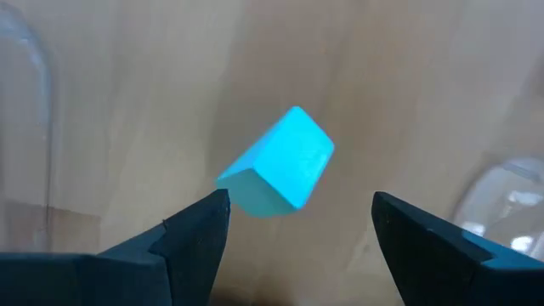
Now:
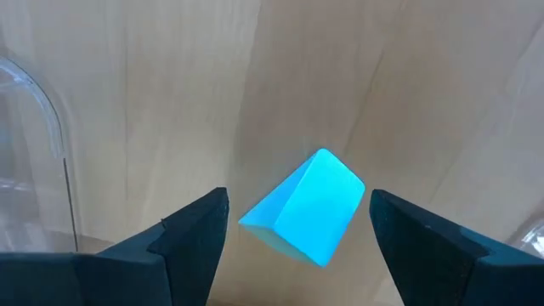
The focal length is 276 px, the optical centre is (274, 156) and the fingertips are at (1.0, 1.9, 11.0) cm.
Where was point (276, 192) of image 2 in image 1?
[254, 147]
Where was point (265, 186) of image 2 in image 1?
[243, 145]
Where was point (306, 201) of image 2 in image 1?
[283, 146]
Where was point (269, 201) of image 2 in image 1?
[248, 153]
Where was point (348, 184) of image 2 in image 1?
[319, 138]
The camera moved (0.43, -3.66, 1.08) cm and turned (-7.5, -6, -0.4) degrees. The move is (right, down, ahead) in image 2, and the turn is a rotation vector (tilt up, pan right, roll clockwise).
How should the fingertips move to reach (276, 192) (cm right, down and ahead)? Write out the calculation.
In image 1: (254, 147)
Lens distortion: small
Corrected for the turn = (254, 147) rotated by (7.5, 6, 0.4) degrees = (283, 110)
Shift in y = 110 - 192 = -82 px
Pixels from centre = 110 - 156 = -46 px
Depth = (focal length * move down - pixels from centre * move ahead) / shift = (276 * (-3.66) - (-46) * 1.08) / (-82) = (-1010.16 - (-49.68)) / (-82) = -960.48 / (-82) = 11.7 cm
Right of the camera = (x - centre x) * depth / focal length = (276 - 274) * 11.7 / 276 = 0.1 cm
Down from the camera = (y - centre y) * depth / focal length = (192 - 156) * 11.7 / 276 = 1.5 cm
Offset = (right, down, depth) - fingertips = (0.1, 1.5, 11.7) - (1.0, 1.9, 11.0) = (-0.9, -0.4, 0.7) cm
Between the fingers? maybe
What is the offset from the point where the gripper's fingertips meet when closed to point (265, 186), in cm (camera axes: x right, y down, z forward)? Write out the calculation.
In image 1: (243, 145)
Lens distortion: small
Corrected for the turn = (243, 145) rotated by (7.5, 6, 0.4) degrees = (272, 108)
Shift in y = 108 - 186 = -78 px
Pixels from centre = 108 - 156 = -48 px
Depth = (focal length * move down - pixels from centre * move ahead) / shift = (276 * (-3.66) - (-48) * 1.08) / (-78) = (-1010.16 - (-51.84)) / (-78) = -958.32 / (-78) = 12.3 cm
Right of the camera = (x - centre x) * depth / focal length = (265 - 274) * 12.3 / 276 = -0.4 cm
Down from the camera = (y - centre y) * depth / focal length = (186 - 156) * 12.3 / 276 = 1.3 cm
Offset = (right, down, depth) - fingertips = (-0.4, 1.3, 12.3) - (1.0, 1.9, 11.0) = (-1.4, -0.6, 1.3) cm
Between the fingers? maybe
